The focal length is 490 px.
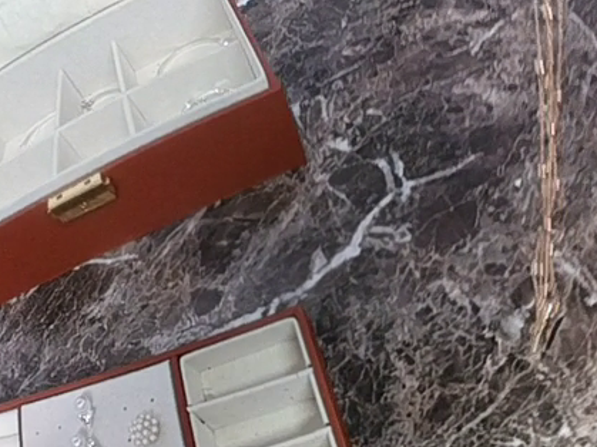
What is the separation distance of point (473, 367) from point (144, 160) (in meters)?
0.180

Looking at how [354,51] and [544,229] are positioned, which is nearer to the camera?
[544,229]

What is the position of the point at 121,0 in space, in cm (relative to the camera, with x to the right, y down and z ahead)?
(-13.9, -17.4, 33.9)

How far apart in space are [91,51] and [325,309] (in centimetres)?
27.3

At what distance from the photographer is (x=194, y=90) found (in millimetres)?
311

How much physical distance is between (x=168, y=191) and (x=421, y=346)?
150mm

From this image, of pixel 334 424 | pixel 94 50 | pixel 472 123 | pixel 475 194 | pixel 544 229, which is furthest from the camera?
pixel 94 50

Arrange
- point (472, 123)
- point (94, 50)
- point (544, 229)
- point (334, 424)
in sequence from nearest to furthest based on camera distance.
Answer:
1. point (334, 424)
2. point (544, 229)
3. point (472, 123)
4. point (94, 50)

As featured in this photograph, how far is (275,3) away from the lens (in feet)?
1.258

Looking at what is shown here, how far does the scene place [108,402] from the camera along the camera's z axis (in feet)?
0.639

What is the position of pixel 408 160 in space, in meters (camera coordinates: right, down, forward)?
(0.059, -0.034, 0.257)

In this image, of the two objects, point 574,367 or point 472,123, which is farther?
point 472,123

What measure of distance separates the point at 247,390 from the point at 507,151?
179 millimetres

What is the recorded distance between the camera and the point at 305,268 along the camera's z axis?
0.774 feet

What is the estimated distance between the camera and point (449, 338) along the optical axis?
19.9 centimetres

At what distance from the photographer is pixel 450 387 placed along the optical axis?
18.6 cm

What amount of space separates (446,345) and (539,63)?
196 millimetres

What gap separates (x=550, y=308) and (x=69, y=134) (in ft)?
0.981

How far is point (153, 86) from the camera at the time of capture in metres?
0.297

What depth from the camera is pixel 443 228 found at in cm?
22.9

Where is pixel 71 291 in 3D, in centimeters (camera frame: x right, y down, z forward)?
(-13.4, 3.9, 26.5)

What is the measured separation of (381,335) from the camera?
20.7 centimetres

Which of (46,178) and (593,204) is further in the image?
(46,178)
